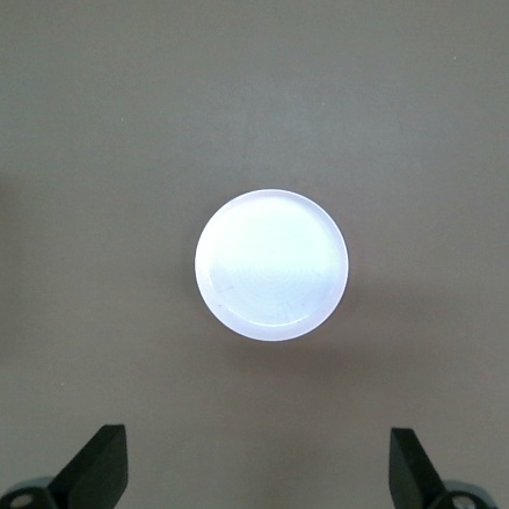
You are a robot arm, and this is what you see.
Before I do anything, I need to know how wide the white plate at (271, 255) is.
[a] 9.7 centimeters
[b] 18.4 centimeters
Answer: [b]
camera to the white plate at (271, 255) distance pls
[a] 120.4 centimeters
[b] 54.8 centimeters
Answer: [b]
